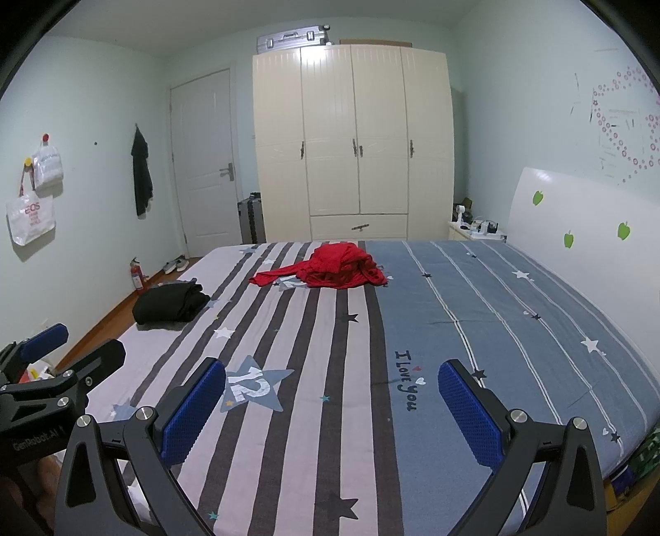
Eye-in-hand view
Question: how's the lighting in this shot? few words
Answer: Bright and fairly even

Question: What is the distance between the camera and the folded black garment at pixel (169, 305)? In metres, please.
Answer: 0.73 m

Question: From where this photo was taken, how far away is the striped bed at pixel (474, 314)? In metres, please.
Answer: 0.73 m

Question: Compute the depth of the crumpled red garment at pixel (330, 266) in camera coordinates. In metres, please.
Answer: 0.91 m

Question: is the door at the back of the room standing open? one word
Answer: No

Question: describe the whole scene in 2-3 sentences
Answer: A bedroom seen through a wide-angle lens, with a large bed in striped and blue star-patterned bedding and gripper jaws with blue pads in the foreground. A red cloth lies crumpled on the bed and a black one sits near its left edge. A cream wardrobe and a closed white door are at the back, with bags and a dark item hanging on the left wall.

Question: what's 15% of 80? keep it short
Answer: 12

